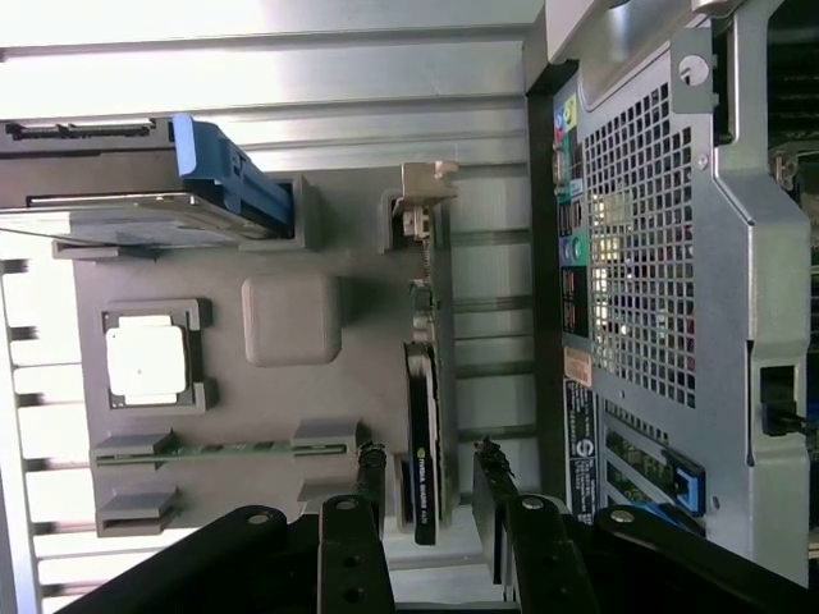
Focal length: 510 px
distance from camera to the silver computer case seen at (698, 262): 15.8 cm
